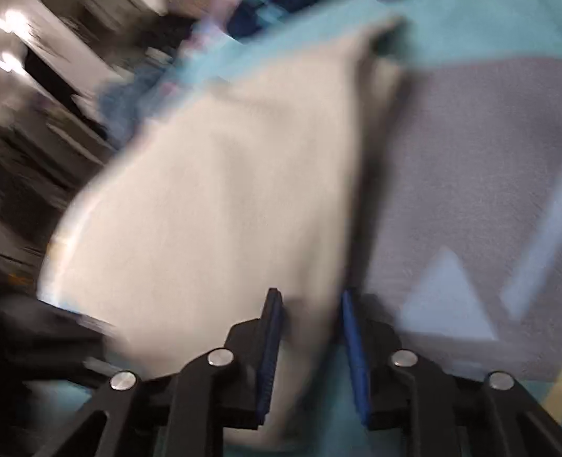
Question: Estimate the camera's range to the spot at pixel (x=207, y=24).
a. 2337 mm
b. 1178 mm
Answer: b

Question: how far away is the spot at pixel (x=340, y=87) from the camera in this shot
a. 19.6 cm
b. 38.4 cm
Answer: a

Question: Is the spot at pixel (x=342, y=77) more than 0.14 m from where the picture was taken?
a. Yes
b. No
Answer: a

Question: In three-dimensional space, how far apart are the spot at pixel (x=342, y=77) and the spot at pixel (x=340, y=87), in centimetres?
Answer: 1.1 cm

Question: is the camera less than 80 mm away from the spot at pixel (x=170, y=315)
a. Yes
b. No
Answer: b

